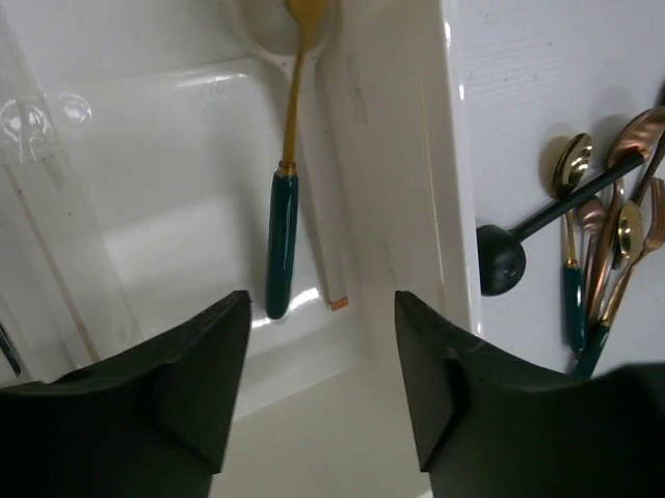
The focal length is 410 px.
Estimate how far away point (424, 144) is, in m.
0.150
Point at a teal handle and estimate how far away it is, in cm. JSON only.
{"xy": [285, 184], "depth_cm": 19.3}
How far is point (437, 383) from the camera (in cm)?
8.7
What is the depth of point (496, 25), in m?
0.237
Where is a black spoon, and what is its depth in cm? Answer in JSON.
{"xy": [502, 256], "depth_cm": 25.9}
